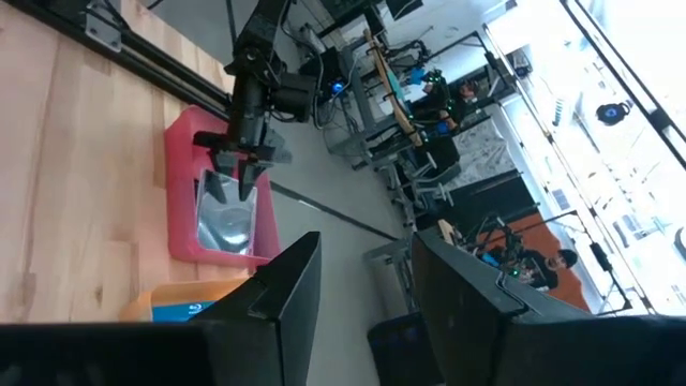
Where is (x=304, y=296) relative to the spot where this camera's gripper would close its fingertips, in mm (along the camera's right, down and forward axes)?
(-18, 4, -34)

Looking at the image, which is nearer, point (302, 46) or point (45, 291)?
point (45, 291)

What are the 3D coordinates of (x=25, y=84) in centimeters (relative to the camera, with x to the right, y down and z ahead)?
(-38.1, -12.7, 41.7)

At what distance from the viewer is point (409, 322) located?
2721 millimetres

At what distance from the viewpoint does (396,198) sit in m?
5.10

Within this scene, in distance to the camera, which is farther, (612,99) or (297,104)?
(612,99)

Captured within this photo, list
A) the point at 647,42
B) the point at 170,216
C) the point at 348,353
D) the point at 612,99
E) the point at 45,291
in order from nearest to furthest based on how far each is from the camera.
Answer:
the point at 45,291 → the point at 170,216 → the point at 348,353 → the point at 647,42 → the point at 612,99

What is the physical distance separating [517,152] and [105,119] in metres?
4.61

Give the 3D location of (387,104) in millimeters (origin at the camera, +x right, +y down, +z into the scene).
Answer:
(484, -889, 3639)

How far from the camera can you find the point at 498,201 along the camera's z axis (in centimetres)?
427.0

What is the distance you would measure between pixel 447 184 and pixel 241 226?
13.935 feet

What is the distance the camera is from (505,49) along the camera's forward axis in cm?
420.2

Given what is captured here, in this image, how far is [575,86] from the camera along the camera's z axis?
4005 mm

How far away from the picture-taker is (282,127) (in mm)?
2945

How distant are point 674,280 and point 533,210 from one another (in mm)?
1372

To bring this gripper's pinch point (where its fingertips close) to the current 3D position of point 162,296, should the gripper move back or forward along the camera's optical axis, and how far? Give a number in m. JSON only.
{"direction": "forward", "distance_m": 0.301}

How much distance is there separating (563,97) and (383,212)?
2566mm

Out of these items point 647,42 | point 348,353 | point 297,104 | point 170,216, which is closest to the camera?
point 170,216

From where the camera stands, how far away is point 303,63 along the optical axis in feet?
12.83

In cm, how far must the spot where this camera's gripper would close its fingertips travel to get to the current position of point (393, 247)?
341.7

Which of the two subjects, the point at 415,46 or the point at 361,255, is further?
the point at 415,46

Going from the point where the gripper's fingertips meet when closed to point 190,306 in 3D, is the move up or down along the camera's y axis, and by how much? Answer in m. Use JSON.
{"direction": "down", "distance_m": 0.131}

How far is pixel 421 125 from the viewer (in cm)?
376.9

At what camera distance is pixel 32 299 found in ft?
1.12

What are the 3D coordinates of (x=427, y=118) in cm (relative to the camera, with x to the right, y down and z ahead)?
(93.1, -77.2, 377.2)

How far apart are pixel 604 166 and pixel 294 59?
3663 millimetres

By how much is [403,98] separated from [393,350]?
96.89 inches
